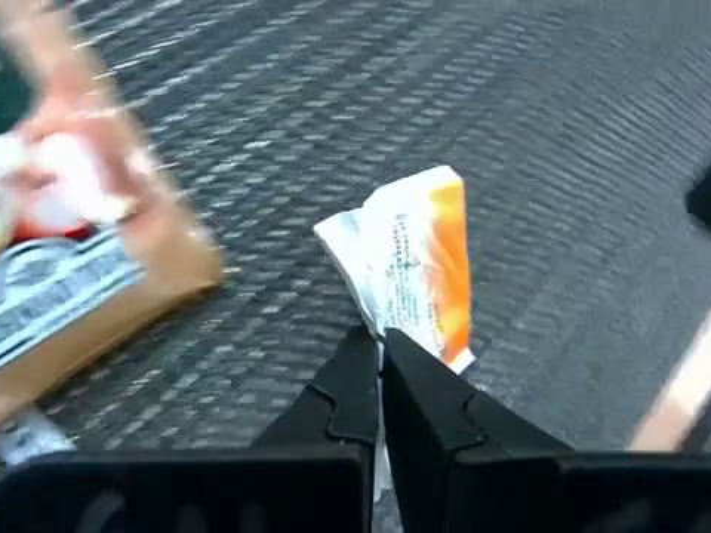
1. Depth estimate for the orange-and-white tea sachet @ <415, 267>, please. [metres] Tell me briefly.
Somewhere near 0.123 meters.
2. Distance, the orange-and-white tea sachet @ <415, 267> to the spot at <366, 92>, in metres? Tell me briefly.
About 0.054 meters.
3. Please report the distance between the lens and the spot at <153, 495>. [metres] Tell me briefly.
I'd say 0.033 meters.
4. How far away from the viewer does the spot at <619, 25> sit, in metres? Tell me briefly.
Close to 0.205 meters.
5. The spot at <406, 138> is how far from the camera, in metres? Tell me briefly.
About 0.147 meters.
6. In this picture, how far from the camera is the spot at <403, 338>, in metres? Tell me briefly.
Close to 0.097 meters.
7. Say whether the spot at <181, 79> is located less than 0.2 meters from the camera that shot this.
yep
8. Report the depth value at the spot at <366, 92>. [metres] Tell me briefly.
Roughly 0.139 meters from the viewpoint.
